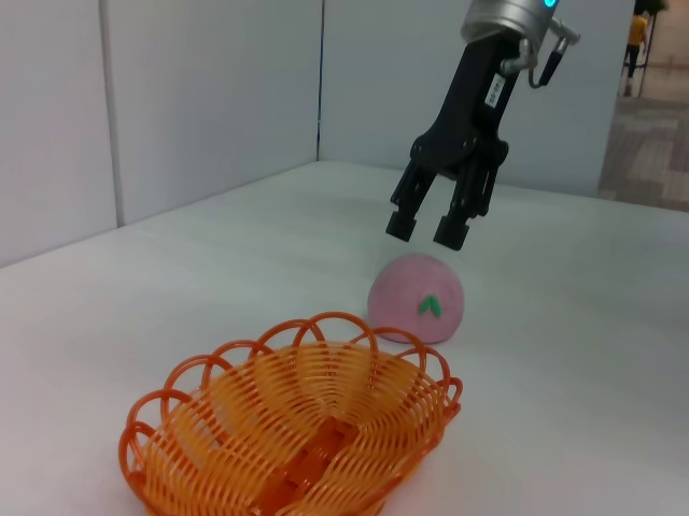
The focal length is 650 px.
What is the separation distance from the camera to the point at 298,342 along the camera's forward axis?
0.353 m

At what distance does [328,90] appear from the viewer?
874mm

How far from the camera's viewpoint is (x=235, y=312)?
0.456m

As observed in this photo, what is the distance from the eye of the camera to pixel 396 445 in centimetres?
30.7

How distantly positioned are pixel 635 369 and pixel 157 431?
0.917 feet

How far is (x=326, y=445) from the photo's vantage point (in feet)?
1.008

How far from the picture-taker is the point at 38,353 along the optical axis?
400mm

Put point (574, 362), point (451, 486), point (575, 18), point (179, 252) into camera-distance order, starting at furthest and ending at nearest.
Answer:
point (575, 18)
point (179, 252)
point (574, 362)
point (451, 486)

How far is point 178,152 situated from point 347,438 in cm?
42.7

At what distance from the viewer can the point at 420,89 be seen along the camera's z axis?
32.60 inches

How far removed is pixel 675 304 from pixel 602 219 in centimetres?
21.0

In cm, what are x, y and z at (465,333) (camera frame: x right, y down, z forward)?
(8.4, 4.8, 43.2)

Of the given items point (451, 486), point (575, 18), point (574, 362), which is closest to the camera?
point (451, 486)

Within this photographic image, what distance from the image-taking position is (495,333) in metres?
0.433

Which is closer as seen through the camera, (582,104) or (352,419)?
(352,419)

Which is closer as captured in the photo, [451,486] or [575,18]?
[451,486]

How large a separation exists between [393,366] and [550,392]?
9.4 centimetres

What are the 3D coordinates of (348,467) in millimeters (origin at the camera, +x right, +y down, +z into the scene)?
(5, 92, 293)

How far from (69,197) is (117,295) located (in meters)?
0.125

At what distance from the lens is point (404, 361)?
1.133 feet

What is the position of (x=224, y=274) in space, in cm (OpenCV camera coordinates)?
(-9.0, 1.1, 52.1)

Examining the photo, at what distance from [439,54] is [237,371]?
1.974 feet

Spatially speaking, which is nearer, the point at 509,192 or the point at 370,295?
the point at 370,295
